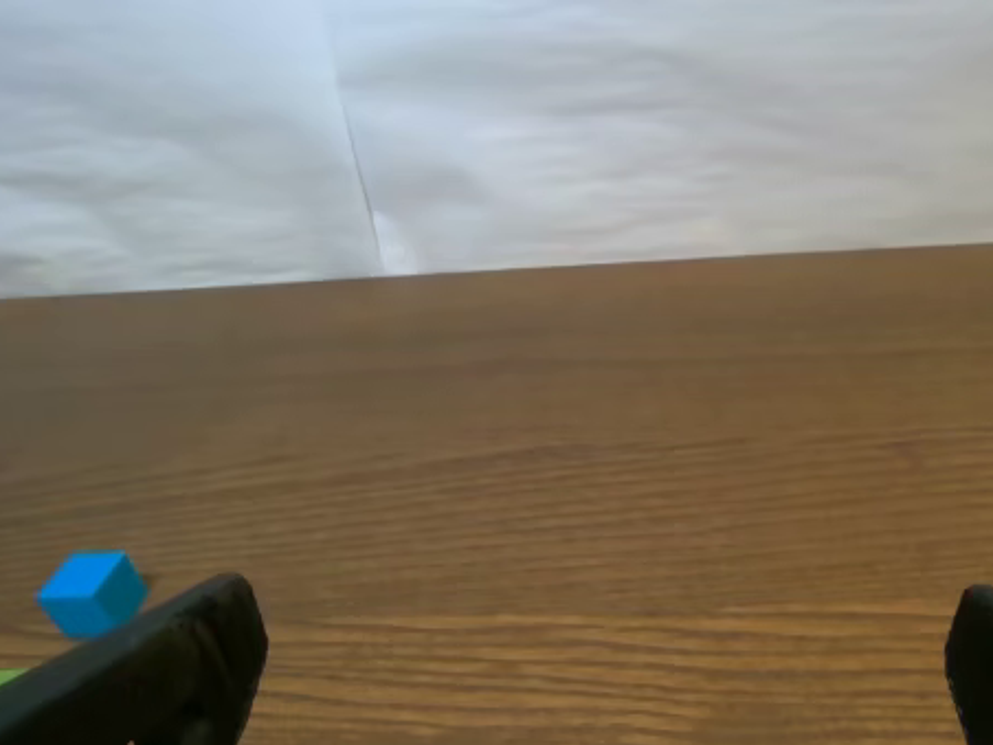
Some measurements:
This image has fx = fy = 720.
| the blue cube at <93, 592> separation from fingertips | 31.1 centimeters. |
